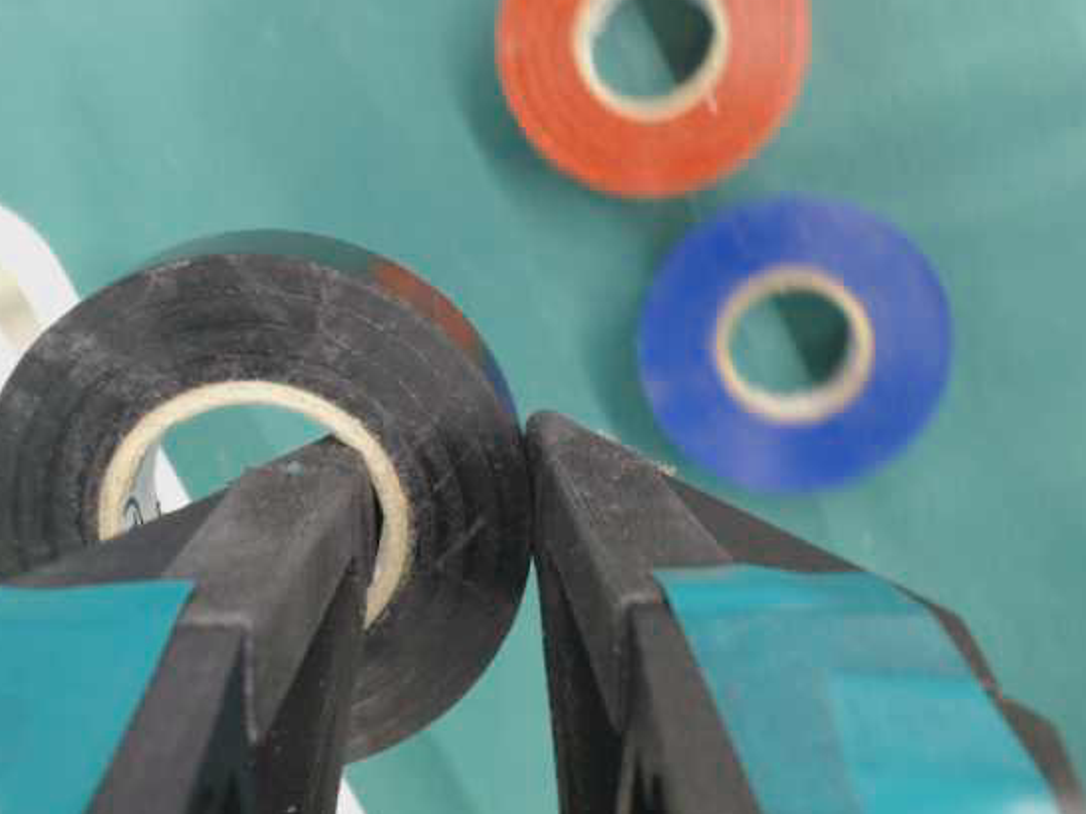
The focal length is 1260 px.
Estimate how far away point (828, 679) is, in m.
0.076
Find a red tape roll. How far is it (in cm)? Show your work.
Location: (664, 145)
Opposite edges: (499, 66), (805, 66)
Size in pixels = 805 - 499 = 306 px
True size ≈ 7.4 cm
Distance from the camera = focal length × true size / size in pixels = 1260 × 7.4 / 306 = 30.5 cm
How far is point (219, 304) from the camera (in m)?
0.135
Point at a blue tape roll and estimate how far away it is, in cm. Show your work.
Location: (765, 441)
Opposite edges: (640, 344), (950, 344)
Size in pixels = 950 - 640 = 310 px
True size ≈ 7.5 cm
Distance from the camera = focal length × true size / size in pixels = 1260 × 7.5 / 310 = 30.5 cm
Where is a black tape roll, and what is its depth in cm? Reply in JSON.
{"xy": [310, 318], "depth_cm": 13.6}
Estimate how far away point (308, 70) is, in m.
0.341
